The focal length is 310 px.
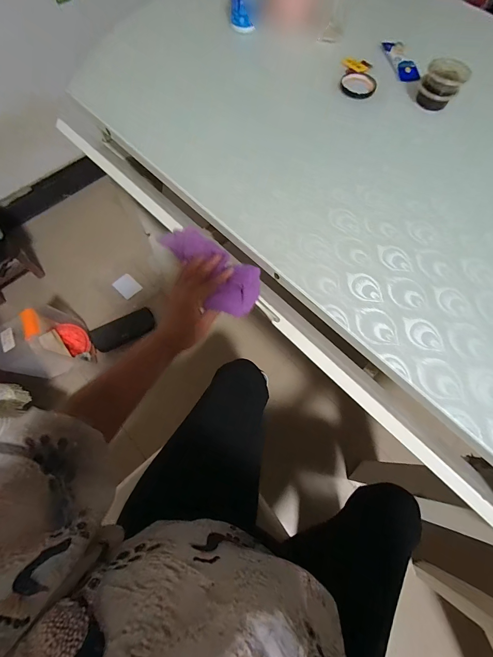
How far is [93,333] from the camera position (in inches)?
45.76

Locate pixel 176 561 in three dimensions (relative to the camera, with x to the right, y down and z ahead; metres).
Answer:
(-0.059, 0.196, 0.257)

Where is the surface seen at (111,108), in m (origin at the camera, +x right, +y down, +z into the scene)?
(-0.273, -0.447, 0.619)

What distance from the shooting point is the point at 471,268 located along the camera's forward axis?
42.5 centimetres

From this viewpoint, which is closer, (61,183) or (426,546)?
(426,546)

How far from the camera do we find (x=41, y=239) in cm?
142.7

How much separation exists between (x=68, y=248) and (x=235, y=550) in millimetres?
1477

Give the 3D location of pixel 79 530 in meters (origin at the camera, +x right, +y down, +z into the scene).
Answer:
(-0.140, 0.170, 0.257)

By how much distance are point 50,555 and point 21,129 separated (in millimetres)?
1593

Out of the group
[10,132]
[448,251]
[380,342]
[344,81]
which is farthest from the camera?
[10,132]

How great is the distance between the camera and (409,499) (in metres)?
0.620

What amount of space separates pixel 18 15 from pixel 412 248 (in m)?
1.384

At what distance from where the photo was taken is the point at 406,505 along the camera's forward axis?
1.983 ft

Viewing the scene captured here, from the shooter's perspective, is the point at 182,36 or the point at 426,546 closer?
the point at 182,36

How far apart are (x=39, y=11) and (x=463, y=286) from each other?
1457 mm

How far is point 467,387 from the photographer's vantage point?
1.187 ft

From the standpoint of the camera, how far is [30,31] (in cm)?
99.9

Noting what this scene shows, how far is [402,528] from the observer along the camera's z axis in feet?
1.842

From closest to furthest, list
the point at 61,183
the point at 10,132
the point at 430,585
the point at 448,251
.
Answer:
the point at 448,251, the point at 430,585, the point at 10,132, the point at 61,183

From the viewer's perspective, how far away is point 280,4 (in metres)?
0.609

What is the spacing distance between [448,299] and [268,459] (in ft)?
2.759

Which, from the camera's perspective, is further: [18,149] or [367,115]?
[18,149]

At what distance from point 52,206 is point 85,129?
3.372 ft
